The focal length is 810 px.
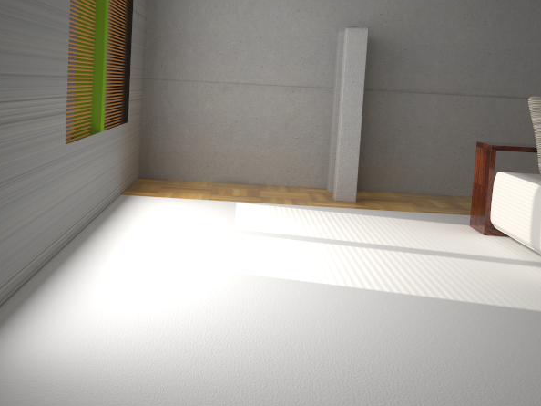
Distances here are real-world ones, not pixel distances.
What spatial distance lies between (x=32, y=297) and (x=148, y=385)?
124cm

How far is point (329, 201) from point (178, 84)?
215 centimetres

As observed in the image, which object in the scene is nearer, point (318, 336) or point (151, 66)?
point (318, 336)

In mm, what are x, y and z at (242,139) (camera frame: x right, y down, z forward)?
(-306, -699, 8795)

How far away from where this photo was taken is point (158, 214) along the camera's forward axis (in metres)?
6.51

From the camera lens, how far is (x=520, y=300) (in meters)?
4.57

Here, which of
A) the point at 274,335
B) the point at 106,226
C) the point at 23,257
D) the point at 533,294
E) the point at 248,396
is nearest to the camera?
the point at 248,396

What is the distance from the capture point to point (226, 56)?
28.4ft

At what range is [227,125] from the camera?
28.8 feet

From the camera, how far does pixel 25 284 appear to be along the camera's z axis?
4.13 meters

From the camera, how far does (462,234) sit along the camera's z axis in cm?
658

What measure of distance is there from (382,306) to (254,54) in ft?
16.3

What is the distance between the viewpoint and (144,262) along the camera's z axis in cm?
483

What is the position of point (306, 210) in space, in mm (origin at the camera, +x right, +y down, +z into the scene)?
(316, 62, 7263)

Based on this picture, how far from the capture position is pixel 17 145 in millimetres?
3806

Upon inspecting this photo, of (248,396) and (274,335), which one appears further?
(274,335)

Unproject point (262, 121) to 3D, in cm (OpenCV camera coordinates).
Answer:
(-9, -89, 878)

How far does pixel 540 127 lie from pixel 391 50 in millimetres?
2678

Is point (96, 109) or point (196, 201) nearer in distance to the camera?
point (96, 109)

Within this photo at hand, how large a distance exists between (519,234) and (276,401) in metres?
3.49

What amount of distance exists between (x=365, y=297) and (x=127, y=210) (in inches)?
112

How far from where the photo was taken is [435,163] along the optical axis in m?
8.92

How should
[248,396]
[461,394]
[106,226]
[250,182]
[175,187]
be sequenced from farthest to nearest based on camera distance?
1. [250,182]
2. [175,187]
3. [106,226]
4. [461,394]
5. [248,396]
